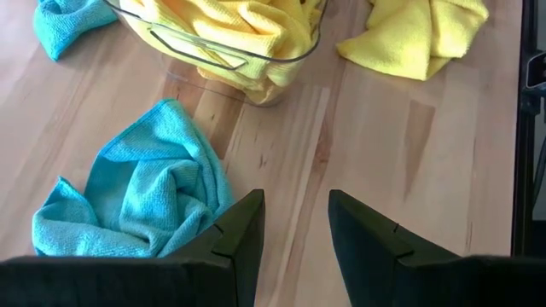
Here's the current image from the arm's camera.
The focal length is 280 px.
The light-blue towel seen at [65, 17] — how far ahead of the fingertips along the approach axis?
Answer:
7.9 in
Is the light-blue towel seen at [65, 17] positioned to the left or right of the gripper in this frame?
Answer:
left
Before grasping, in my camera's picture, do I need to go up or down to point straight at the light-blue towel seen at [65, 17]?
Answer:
up
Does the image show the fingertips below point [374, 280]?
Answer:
no
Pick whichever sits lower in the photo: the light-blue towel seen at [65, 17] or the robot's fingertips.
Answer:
the robot's fingertips
